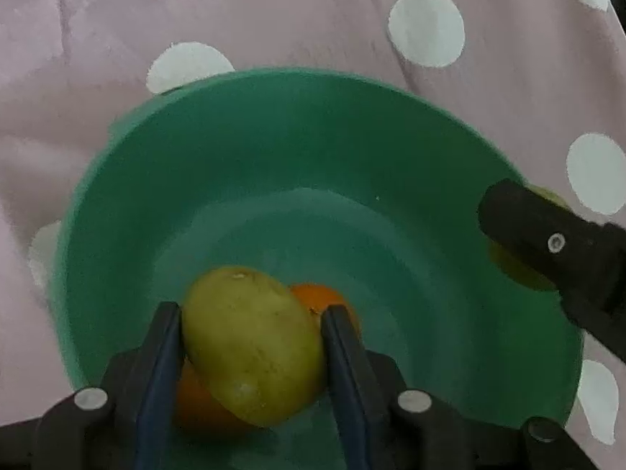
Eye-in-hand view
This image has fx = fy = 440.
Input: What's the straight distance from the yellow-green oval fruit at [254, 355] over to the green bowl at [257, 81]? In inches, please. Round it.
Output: Around 5 inches, point to point.
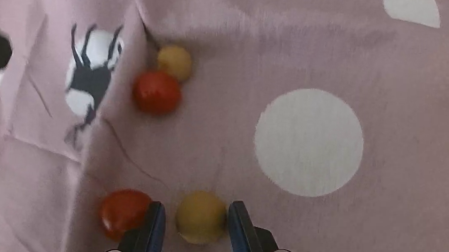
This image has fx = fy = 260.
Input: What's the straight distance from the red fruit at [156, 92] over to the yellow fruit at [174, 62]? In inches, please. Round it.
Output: Around 1 inch, point to point.
